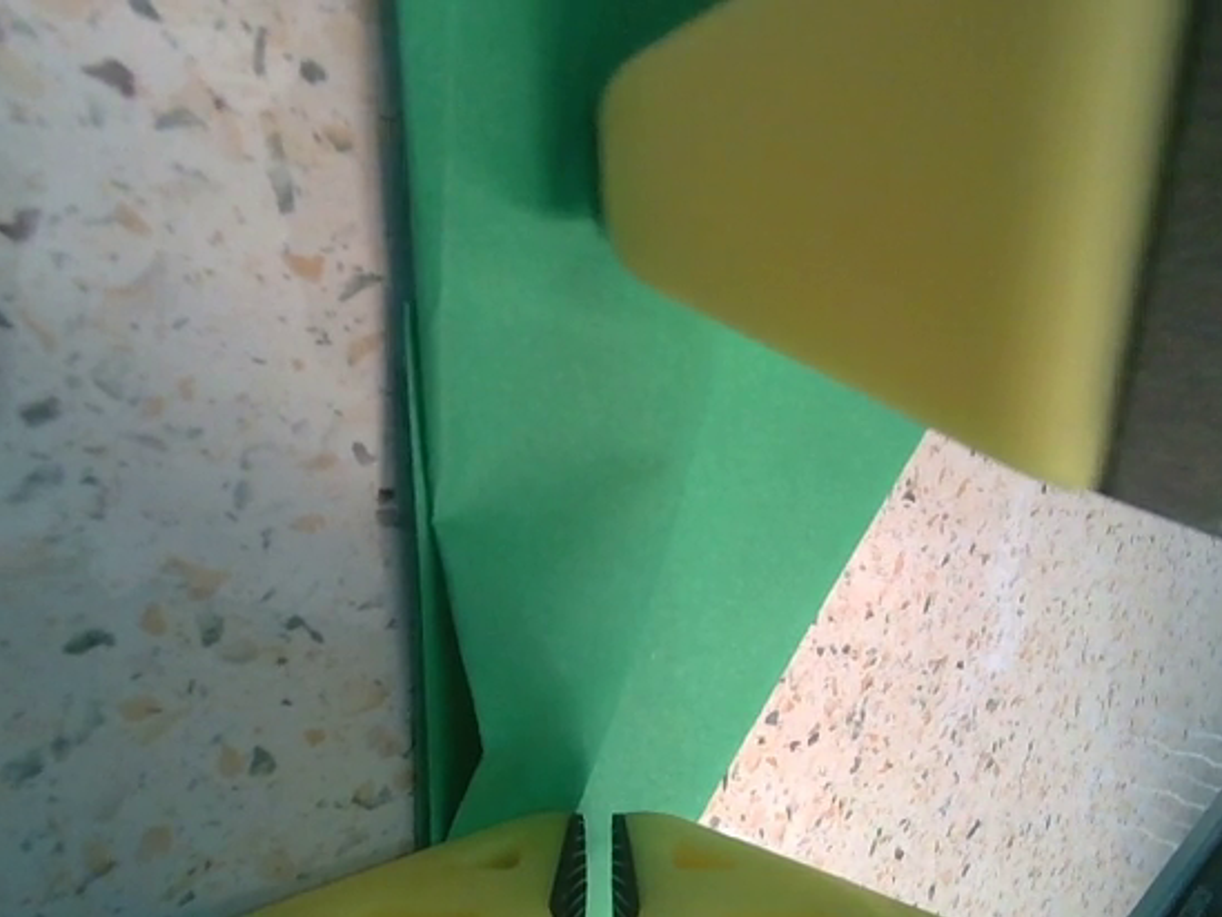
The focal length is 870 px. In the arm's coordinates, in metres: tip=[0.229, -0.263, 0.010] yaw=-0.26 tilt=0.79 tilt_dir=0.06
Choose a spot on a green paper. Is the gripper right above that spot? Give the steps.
Green paper: pixel (651, 495)
Going straight down, the gripper lands at: (569, 835)
Gap right in the image ~ 0.011 m
Gap up in the image ~ 0.038 m
Image right, in the arm's axes = (cos(yaw), sin(yaw)) = (cos(-0.26), sin(-0.26)) = (0.966, -0.257)
Image up, in the arm's axes = (-sin(yaw), cos(yaw)) = (0.257, 0.966)
Move = gap right * image right + gap up * image up = 0.011 * (0.966, -0.257) + 0.038 * (0.257, 0.966) = (0.020, 0.034) m
New position = tip + move = (0.229, -0.263) + (0.020, 0.034) = (0.249, -0.229) m
Distance to move = sqrt(0.020**2 + 0.034**2) = 0.039 m
Lined up (within 0.02 m)? 0.039 >= 0.02, so no
